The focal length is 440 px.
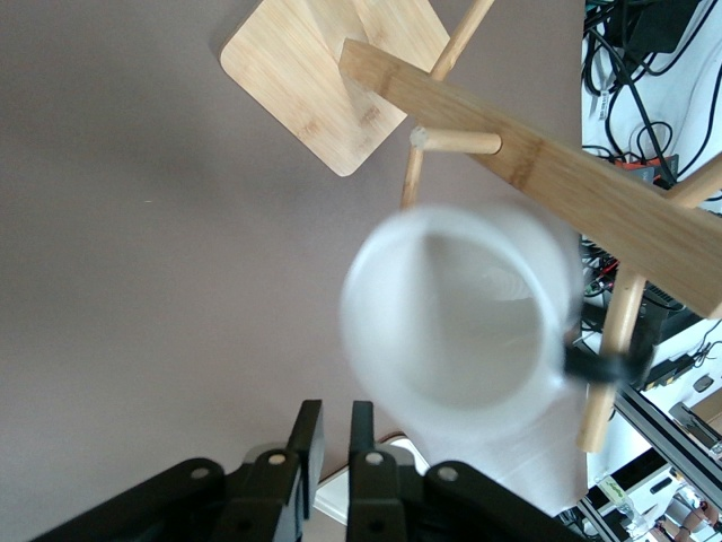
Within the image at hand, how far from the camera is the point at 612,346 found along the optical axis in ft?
0.592

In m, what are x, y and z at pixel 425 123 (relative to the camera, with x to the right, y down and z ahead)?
(0.037, -0.092, 0.265)

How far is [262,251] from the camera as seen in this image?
0.461m

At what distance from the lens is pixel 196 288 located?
45.3cm

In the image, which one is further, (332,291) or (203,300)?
(332,291)

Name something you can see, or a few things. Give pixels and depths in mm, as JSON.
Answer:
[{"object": "rack peg", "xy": [458, 141], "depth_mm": 194}]

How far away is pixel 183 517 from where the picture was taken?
0.341ft

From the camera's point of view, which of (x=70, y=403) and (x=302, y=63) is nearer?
(x=302, y=63)

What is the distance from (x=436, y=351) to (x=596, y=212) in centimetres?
11.8

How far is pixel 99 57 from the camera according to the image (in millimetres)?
310

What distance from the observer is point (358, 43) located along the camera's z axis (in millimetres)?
345

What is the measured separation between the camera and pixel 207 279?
0.452 m

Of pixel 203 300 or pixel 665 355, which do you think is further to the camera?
pixel 665 355

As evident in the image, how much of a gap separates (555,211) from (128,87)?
31.7 cm

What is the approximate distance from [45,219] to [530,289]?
37.6 centimetres

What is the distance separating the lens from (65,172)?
34.3 centimetres

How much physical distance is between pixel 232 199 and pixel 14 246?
0.181 meters

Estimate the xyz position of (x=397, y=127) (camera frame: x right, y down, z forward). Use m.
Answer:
(0.033, -0.150, 0.440)
